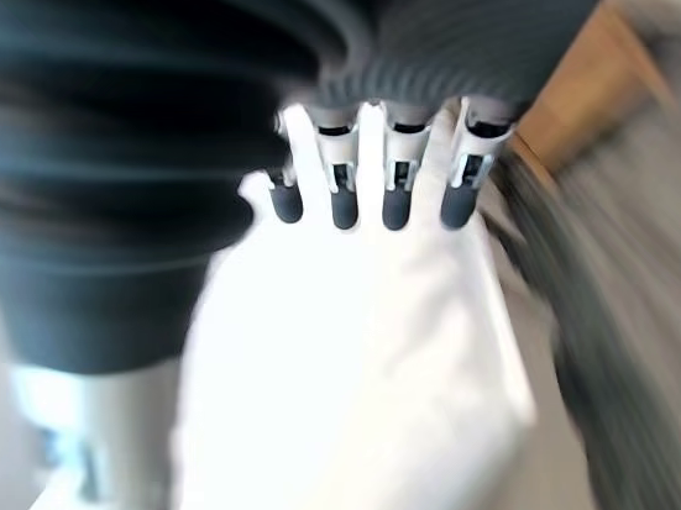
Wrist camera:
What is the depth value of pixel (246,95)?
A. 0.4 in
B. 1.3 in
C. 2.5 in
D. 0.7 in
C
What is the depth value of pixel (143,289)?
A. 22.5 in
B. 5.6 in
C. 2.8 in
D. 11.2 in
C
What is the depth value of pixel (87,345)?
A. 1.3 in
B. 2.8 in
B
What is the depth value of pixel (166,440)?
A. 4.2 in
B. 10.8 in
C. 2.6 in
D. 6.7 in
A
